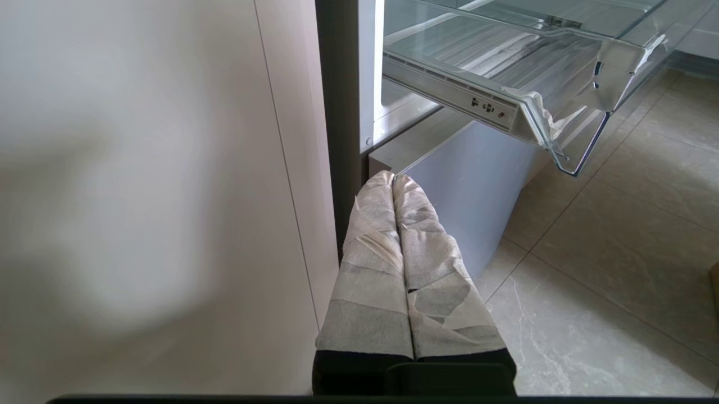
| nearer the camera, the surface at (x=671, y=380) or the surface at (x=27, y=44) | the surface at (x=27, y=44) |
| more distant: the surface at (x=682, y=376) or the surface at (x=338, y=146) | the surface at (x=682, y=376) |
| camera range to the surface at (x=656, y=24) | 0.304 meters |
| the surface at (x=150, y=356) vs the surface at (x=127, y=62) farther | the surface at (x=150, y=356) |
| the surface at (x=671, y=380) to the surface at (x=27, y=44) straight line | 1.508 meters |
| the surface at (x=656, y=24) distance from the surface at (x=150, y=356) | 0.619 meters |
| Distance (the surface at (x=682, y=376), the surface at (x=338, y=146)) | 1.253 meters |
